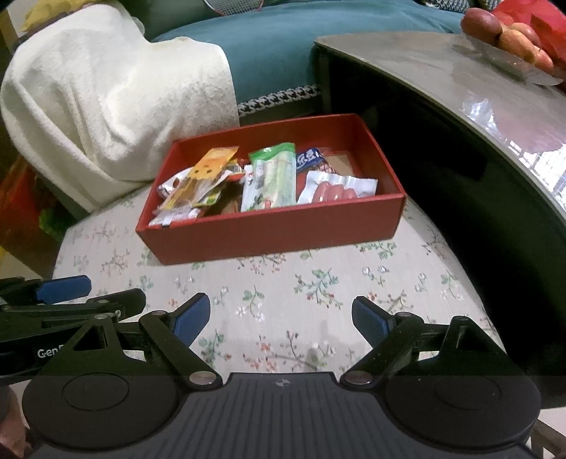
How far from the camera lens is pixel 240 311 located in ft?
0.871

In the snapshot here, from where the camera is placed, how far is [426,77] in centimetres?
23.6

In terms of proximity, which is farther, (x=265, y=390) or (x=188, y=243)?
(x=188, y=243)

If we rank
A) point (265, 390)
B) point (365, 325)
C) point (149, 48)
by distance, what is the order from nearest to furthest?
point (265, 390) < point (365, 325) < point (149, 48)

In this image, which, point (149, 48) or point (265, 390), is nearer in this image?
point (265, 390)

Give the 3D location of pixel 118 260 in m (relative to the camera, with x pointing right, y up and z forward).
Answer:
(-0.236, -0.032, 0.327)

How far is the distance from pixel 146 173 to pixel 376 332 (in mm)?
420

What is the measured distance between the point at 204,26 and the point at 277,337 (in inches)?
30.09

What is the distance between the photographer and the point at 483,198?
21.2 centimetres

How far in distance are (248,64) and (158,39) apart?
1.525ft

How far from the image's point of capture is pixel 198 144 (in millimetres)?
376

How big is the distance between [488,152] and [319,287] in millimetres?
219

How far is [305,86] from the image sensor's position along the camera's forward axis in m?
0.399

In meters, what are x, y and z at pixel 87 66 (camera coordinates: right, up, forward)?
(-0.295, 0.259, 0.249)

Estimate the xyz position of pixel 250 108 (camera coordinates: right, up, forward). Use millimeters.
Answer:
(-52, 208, 385)

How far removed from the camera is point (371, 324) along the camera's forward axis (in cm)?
10.8

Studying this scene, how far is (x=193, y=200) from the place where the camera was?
272 mm

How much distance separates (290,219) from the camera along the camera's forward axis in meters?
0.256

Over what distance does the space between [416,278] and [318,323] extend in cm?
11.8

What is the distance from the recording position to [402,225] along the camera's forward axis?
0.300 m

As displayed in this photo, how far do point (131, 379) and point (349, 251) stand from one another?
0.875ft

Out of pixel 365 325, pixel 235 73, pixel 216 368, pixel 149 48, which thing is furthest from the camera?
pixel 149 48

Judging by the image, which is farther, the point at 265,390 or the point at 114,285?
the point at 114,285
